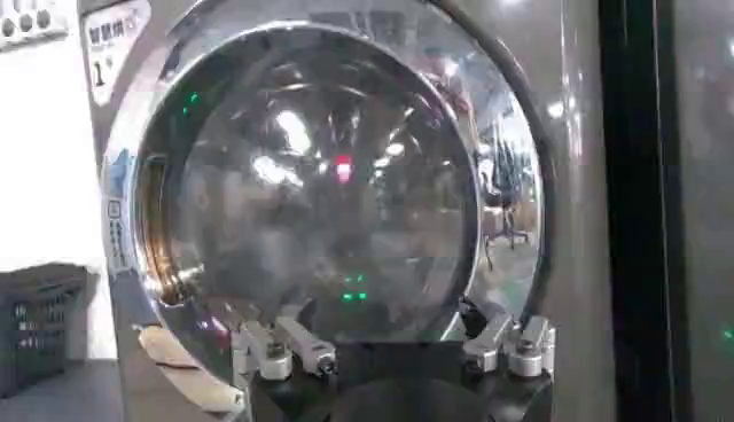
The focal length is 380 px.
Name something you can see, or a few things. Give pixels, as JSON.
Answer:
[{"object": "door", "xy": [333, 172]}]

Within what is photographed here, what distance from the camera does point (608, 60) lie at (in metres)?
0.475

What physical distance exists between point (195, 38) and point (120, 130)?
0.526 feet

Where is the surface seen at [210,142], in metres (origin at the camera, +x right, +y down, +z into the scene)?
(-0.228, -0.107, 0.536)

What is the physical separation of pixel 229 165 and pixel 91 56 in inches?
9.26

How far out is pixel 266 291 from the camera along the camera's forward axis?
21.43 inches

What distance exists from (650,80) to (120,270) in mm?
739

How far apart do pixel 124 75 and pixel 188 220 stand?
0.212m

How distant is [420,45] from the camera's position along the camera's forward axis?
438 mm

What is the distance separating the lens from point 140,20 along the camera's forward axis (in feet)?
1.627

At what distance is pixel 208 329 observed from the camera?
0.540m

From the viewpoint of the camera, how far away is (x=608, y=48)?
0.473 m

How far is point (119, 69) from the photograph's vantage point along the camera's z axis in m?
0.507

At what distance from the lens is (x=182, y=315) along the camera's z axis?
0.538 metres

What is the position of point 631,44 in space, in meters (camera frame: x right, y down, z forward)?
(0.322, -0.216, 0.465)
